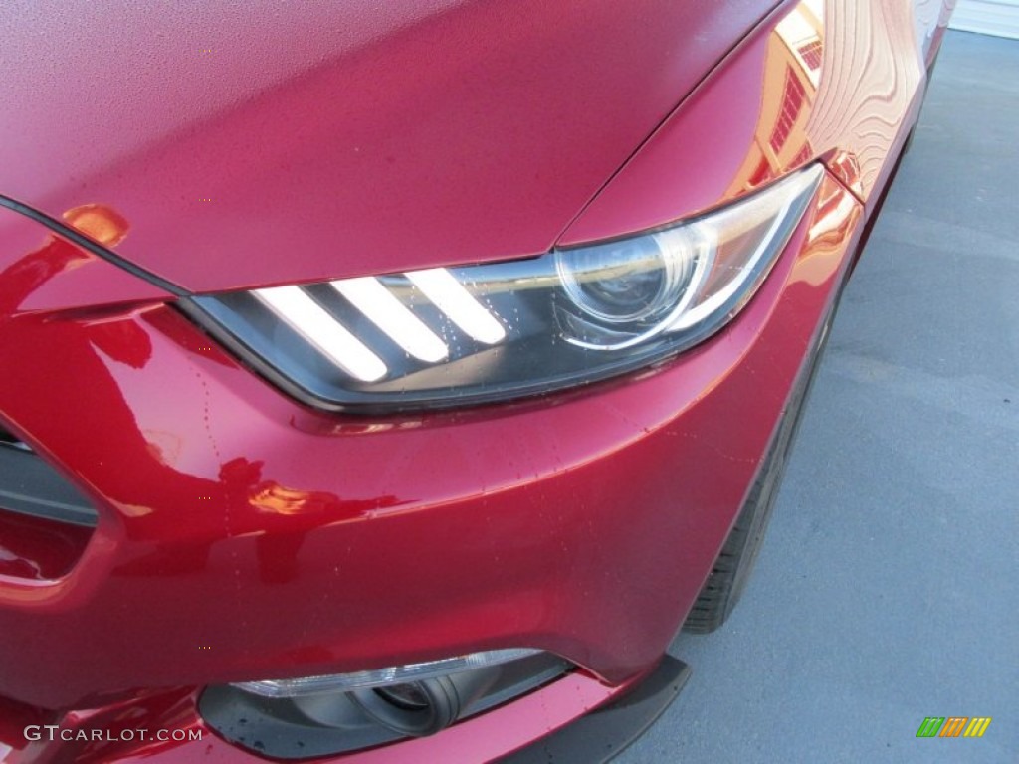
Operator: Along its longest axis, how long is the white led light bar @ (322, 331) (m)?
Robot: 0.14 m
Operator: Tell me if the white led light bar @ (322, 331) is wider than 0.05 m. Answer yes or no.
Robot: no
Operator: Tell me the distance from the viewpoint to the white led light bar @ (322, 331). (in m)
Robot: 1.16 m
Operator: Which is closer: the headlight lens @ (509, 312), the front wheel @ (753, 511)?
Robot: the headlight lens
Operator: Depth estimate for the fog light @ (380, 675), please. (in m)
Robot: 1.26 m
